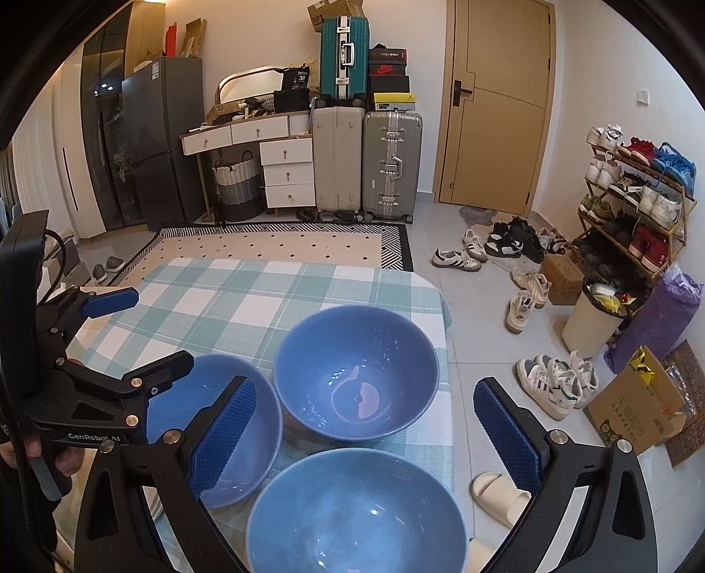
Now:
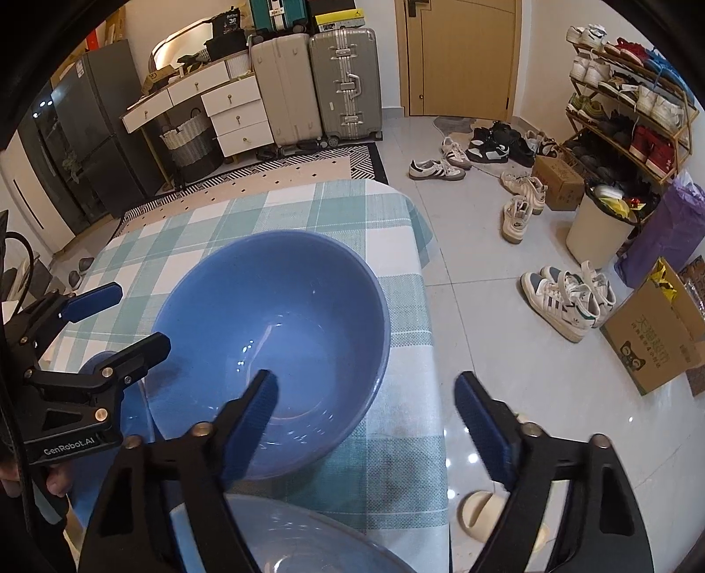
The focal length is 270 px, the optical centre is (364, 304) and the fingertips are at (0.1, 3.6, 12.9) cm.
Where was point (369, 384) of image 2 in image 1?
[419, 408]
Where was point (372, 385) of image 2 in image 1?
[421, 409]
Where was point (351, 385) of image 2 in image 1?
[402, 408]
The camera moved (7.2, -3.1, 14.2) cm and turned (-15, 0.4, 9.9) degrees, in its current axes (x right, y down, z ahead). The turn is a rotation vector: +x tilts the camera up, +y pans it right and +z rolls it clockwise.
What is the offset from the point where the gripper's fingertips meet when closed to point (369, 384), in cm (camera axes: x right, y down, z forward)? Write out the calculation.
In image 1: (419, 408)
Lens distortion: too large to triangulate
Depth ≈ 14.9 cm
Right of the camera ≈ 0.2 cm
Down from the camera ≈ 4.6 cm
Offset = (right, down, depth) - fingertips = (0.2, 4.6, 14.9) - (0.1, 3.6, 12.9) = (0.1, 1.0, 2.0) cm
Would the fingertips close on that exact spot? no
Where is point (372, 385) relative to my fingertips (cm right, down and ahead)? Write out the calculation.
In image 1: (421, 409)
Lens distortion: too large to triangulate
Depth ≈ 14.2 cm
Right of the camera = (x - centre x) × depth / focal length = (372 - 364) × 14.2 / 270 = 0.4 cm
Down from the camera = (y - centre y) × depth / focal length = (385 - 304) × 14.2 / 270 = 4.3 cm
Offset = (right, down, depth) - fingertips = (0.4, 4.3, 14.2) - (0.1, 3.6, 12.9) = (0.3, 0.7, 1.3) cm
Would the fingertips close on that exact spot? maybe
